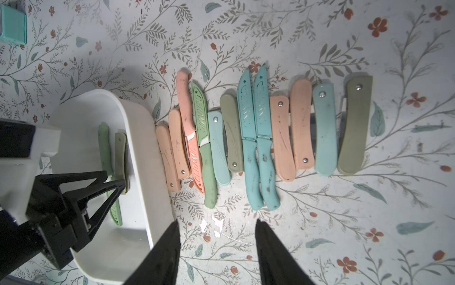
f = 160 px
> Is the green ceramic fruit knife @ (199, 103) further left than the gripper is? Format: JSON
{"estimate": true}
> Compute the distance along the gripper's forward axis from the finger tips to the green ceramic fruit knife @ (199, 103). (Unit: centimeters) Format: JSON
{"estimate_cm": 16.3}
